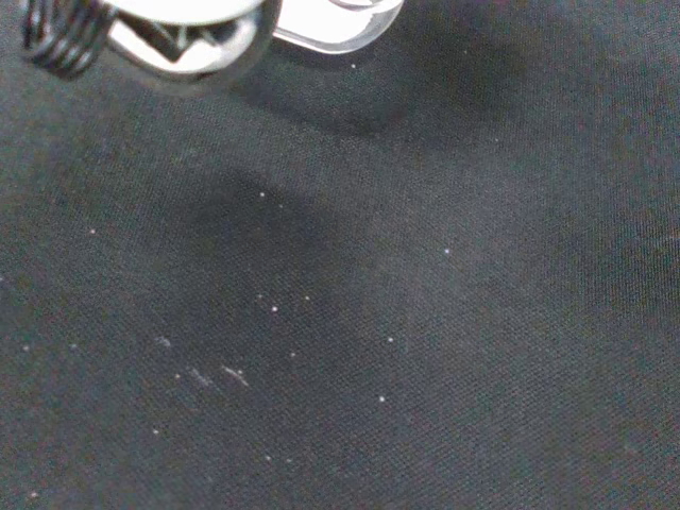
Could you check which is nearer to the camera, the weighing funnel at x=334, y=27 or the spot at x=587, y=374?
It's the spot at x=587, y=374.

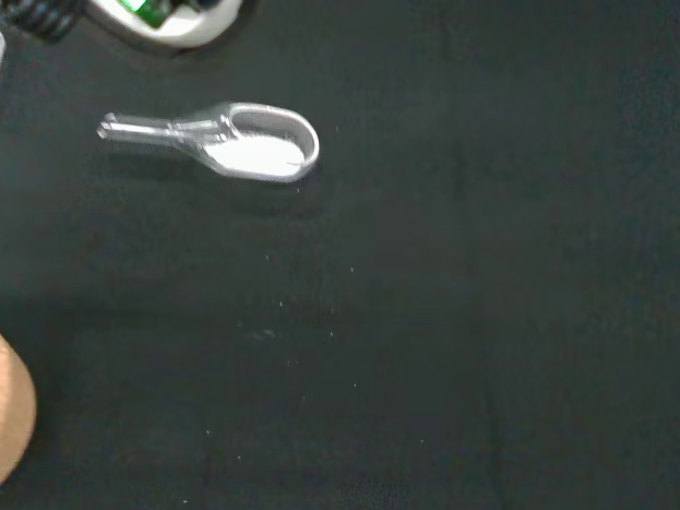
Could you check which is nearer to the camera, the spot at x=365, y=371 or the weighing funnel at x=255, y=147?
It's the spot at x=365, y=371.

